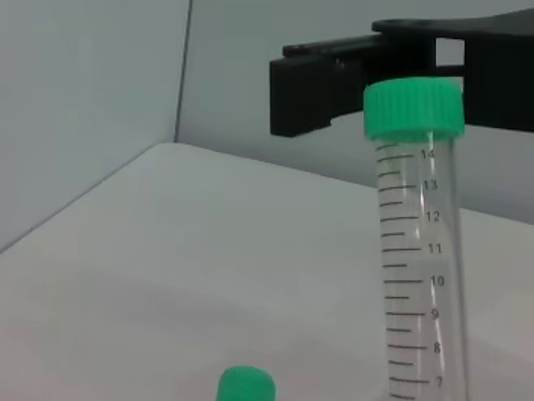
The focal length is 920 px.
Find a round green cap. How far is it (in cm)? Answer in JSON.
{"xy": [245, 391], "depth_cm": 32.0}
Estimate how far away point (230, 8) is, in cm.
90.1
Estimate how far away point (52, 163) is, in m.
0.688
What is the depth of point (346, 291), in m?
0.655
